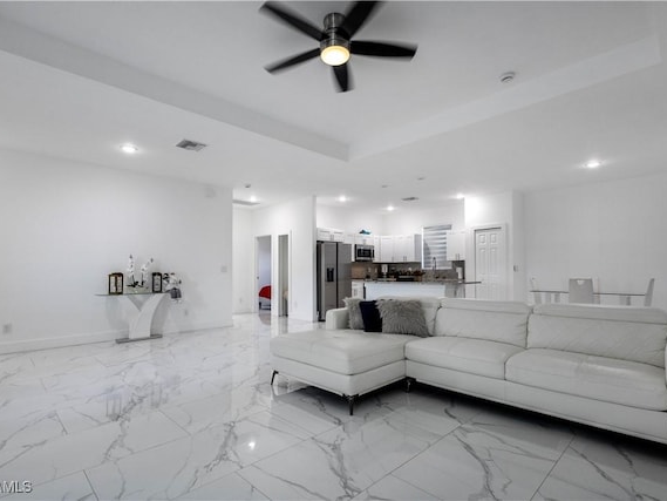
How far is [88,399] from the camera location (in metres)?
3.10

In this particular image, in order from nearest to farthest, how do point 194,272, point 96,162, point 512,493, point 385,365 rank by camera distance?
point 512,493
point 385,365
point 96,162
point 194,272

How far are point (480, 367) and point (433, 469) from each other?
104cm

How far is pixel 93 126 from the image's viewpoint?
13.0 ft

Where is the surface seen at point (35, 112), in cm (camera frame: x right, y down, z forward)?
(-298, -138, 360)

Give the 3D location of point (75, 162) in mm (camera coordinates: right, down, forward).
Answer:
(-3802, -1294, 5317)

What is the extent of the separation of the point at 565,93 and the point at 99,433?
4.55m

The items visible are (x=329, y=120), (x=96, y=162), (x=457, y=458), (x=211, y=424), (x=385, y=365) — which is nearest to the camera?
(x=457, y=458)

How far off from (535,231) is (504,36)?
5632mm

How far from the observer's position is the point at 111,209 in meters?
5.63

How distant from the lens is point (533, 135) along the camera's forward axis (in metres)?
4.25

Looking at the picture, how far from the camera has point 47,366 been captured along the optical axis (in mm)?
4110

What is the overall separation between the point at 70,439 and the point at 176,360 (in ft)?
6.69

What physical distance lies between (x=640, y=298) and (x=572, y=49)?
5305mm

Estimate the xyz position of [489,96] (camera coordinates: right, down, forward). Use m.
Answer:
(1.56, -1.54, 3.71)

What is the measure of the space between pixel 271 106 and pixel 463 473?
3.60m

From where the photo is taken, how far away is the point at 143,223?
596 centimetres

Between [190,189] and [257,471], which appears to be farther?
[190,189]

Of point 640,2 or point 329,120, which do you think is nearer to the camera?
point 640,2

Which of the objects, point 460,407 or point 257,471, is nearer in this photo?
point 257,471

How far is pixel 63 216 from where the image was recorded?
5.19 meters

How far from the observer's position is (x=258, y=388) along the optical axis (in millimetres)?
3396

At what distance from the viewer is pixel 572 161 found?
538cm
